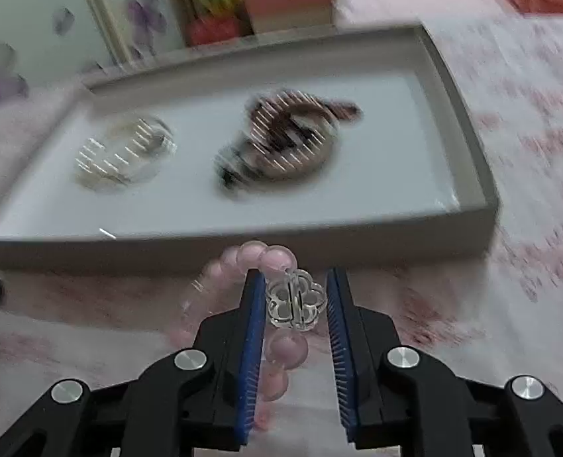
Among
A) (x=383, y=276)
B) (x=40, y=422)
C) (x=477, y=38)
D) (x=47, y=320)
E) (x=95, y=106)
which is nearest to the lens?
(x=40, y=422)

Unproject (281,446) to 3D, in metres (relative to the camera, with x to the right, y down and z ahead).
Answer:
(-0.001, 0.084, 0.142)

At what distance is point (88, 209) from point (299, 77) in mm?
195

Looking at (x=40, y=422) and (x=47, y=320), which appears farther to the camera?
(x=47, y=320)

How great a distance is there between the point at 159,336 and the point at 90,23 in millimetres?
1583

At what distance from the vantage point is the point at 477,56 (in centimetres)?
29.2

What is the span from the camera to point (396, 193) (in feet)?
0.699

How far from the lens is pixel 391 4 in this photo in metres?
1.160

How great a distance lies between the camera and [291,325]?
0.394 feet

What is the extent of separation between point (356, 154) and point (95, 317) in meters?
0.179

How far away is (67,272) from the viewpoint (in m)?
0.229

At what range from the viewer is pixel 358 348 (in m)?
0.082

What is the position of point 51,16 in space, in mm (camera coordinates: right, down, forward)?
(-825, -714, 1126)

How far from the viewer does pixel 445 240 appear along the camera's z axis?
0.165 m

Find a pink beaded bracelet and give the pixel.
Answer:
(281,345)

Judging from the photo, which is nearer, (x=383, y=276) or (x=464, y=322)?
(x=464, y=322)

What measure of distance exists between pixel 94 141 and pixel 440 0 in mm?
1238

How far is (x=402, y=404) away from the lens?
2.76 inches
